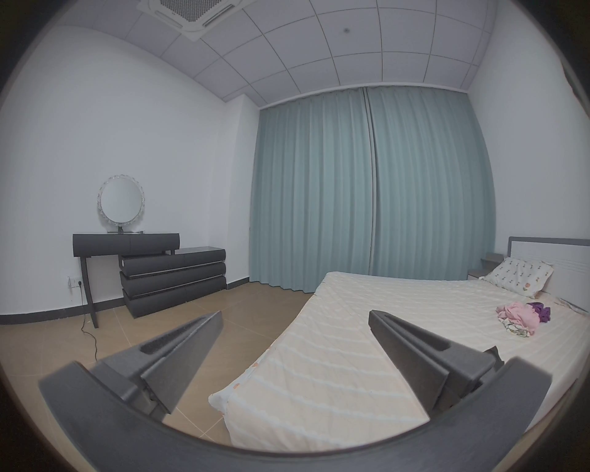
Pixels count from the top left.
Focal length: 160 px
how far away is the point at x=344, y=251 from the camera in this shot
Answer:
That's 1.84 metres.
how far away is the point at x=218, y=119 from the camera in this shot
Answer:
That's 2.01 metres.
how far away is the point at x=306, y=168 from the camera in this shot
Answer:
That's 2.01 metres.
